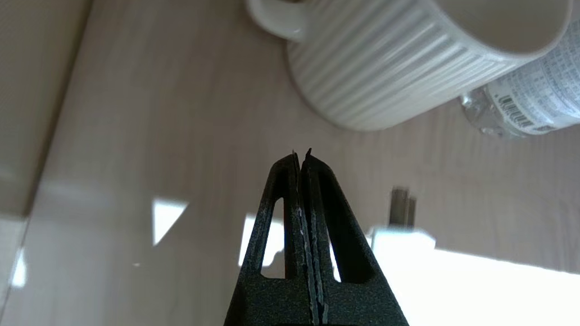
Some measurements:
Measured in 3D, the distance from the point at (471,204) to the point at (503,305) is 6.8 centimetres.
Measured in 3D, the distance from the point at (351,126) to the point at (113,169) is 12.2 centimetres.
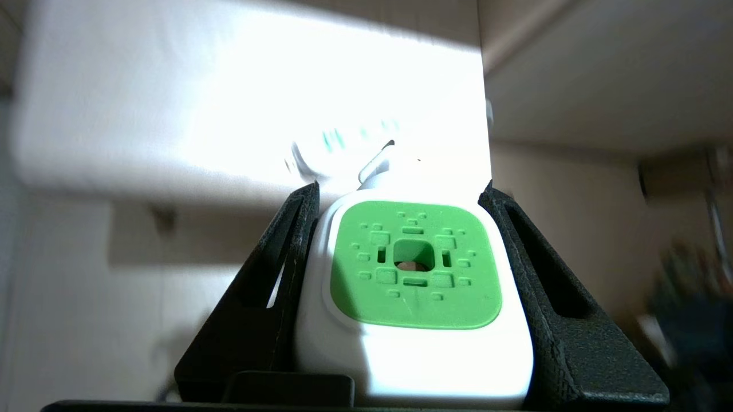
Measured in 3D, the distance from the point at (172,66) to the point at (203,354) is 39.1 centimetres.
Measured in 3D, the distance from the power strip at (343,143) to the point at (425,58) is 17.4 centimetres.
